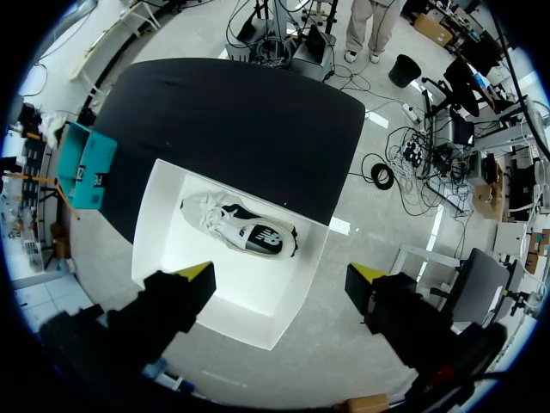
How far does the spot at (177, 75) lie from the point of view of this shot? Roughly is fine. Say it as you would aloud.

Forty-seven centimetres

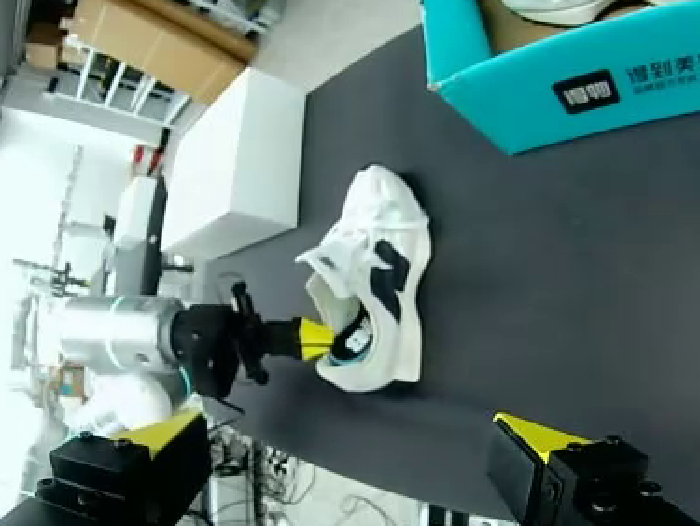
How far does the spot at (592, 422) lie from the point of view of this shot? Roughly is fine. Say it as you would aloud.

Thirty centimetres

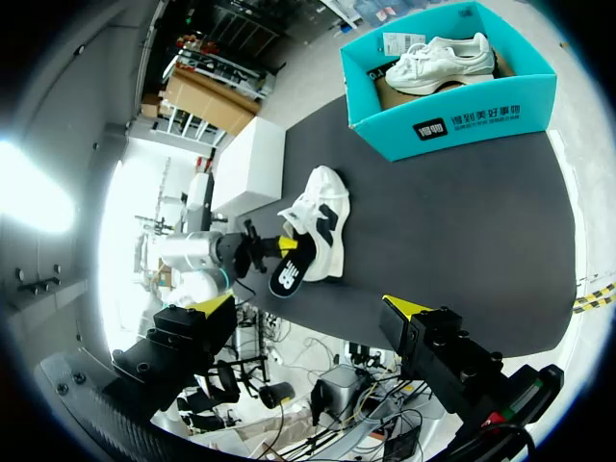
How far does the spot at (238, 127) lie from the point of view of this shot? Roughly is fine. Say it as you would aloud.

Three hundred thirty-four centimetres

